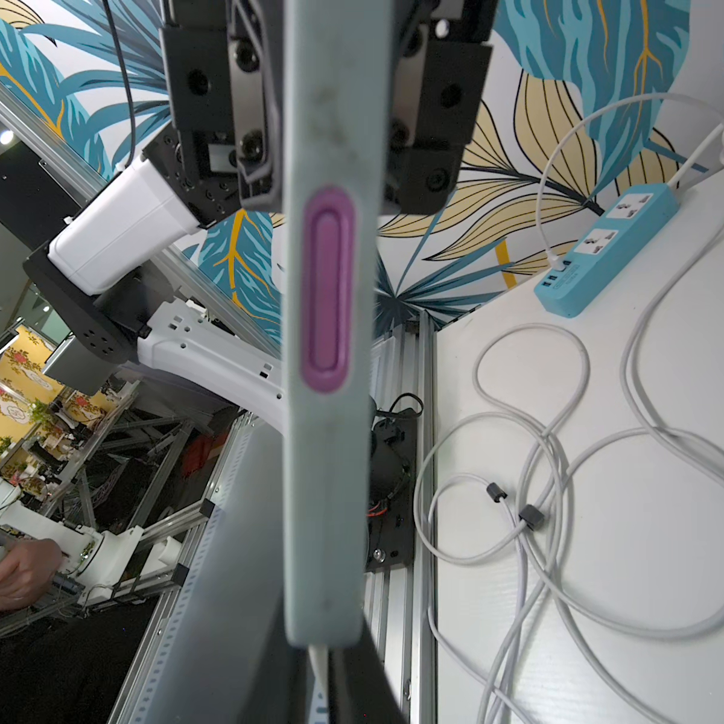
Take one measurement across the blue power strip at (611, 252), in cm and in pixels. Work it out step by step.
True size ≈ 5.2 cm
Endpoints: (590, 231), (625, 265)
Apparent size = √((625 − 590)² + (265 − 231)²) = 49 px
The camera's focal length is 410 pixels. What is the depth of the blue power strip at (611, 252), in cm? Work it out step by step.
Depth = focal length × true size / apparent size = 410 × 5.2 / 49 = 43.5 cm
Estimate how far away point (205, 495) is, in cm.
91.1
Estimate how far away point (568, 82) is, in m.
0.475
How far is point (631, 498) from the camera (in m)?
0.311
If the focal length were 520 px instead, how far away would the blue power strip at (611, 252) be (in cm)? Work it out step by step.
Depth = focal length × true size / apparent size = 520 × 5.2 / 49 = 55.2 cm
